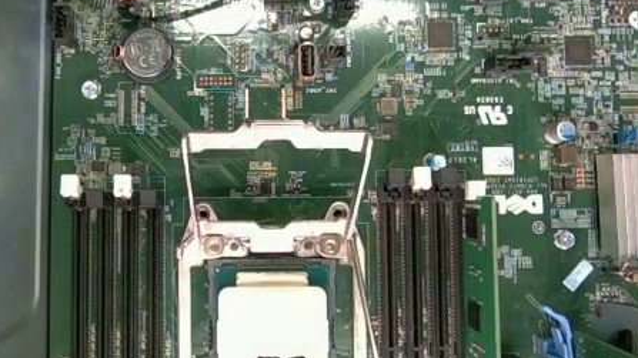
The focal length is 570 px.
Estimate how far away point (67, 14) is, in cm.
23.5
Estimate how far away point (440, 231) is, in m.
0.226
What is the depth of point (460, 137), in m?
0.234
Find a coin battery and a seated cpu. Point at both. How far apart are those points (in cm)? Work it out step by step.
Coin battery: pixel (146, 53), depth ≈ 23.1 cm
Seated cpu: pixel (273, 328), depth ≈ 21.9 cm
Offset in the image plane ≈ 12.0 cm
Depth offset = 23.1 - 21.9 = 1.2 cm
Distance = sqrt(offset in the image plane^2 + depth offset^2) = sqrt(12.0^2 + 1.2^2) = 12.1 cm
